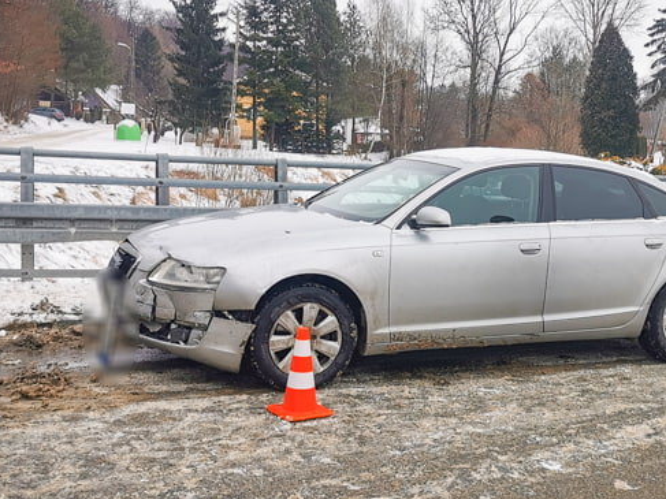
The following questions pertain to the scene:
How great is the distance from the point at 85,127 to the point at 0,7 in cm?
2083

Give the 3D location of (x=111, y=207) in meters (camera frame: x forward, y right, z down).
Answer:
(9.59, -2.35, -0.46)

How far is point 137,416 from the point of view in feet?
17.5

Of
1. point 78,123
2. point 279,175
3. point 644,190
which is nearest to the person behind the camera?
point 644,190

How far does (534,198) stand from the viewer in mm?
6568

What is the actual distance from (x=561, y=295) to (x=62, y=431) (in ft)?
11.8

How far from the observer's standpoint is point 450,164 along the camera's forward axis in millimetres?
6645

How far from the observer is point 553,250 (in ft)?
21.1

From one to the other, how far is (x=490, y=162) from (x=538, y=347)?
1.89 m

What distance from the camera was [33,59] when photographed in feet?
192

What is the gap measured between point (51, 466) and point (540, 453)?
2568 mm

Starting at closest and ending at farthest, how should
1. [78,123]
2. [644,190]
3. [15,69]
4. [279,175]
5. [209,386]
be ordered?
[209,386], [644,190], [279,175], [15,69], [78,123]

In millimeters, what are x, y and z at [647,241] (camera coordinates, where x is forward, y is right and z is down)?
(6725, 2513, -66)

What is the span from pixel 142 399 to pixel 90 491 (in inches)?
58.1

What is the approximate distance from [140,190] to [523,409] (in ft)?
55.2

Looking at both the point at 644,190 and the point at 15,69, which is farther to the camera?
the point at 15,69

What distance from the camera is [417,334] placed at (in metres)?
6.13

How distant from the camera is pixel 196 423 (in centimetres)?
521

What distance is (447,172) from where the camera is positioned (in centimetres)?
652

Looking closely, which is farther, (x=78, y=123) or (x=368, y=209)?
(x=78, y=123)

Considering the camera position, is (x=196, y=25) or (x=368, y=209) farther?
(x=196, y=25)

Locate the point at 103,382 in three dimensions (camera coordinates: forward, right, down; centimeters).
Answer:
(612, -155, 90)

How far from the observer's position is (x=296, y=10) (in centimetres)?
5992
